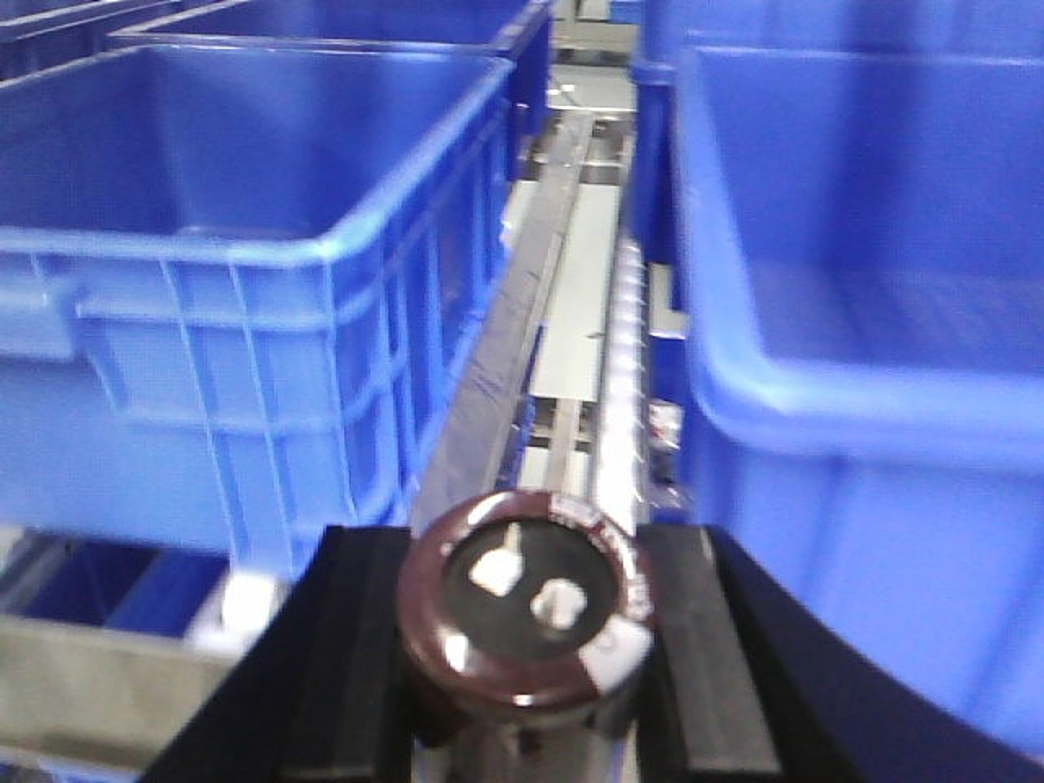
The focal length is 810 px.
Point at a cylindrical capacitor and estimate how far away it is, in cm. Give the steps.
Location: (527, 604)
Edge pixels: (403, 637), (651, 637)
Apparent size = 651 - 403 = 248 px
Physical size ≈ 2.5 cm
Distance = focal length · physical size / apparent size = 810 · 2.5 / 248 = 8.2 cm
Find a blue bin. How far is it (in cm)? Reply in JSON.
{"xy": [252, 253], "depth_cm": 29.5}
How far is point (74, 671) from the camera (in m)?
0.35
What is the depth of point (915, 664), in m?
0.27
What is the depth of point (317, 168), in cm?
69.4
